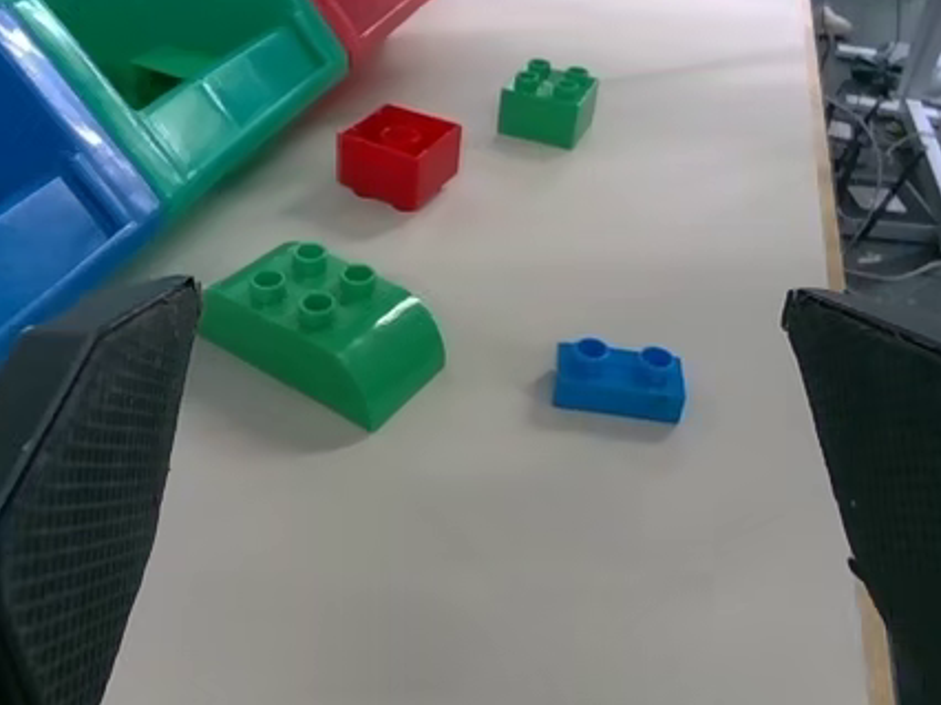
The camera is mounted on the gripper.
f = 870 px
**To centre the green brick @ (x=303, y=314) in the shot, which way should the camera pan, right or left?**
Left

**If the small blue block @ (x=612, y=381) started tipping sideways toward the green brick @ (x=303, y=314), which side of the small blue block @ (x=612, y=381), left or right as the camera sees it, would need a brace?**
Left

